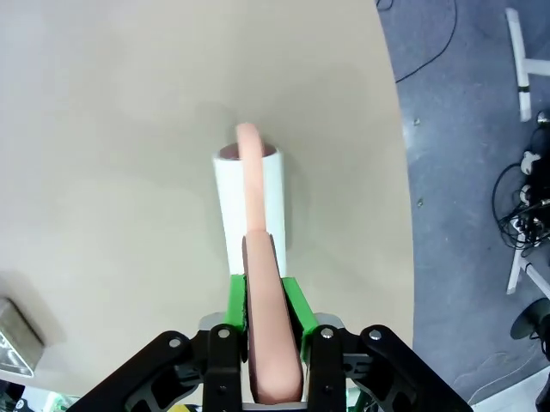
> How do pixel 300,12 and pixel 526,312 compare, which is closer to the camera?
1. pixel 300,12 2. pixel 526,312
1. pixel 300,12
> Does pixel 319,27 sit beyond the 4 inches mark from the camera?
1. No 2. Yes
2. Yes
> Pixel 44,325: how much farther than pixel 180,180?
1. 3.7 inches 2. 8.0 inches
1. 3.7 inches
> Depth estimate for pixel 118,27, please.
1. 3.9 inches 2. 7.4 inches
2. 7.4 inches
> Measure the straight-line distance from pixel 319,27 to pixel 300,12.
0.7 inches
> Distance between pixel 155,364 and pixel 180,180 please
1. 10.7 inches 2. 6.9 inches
2. 6.9 inches
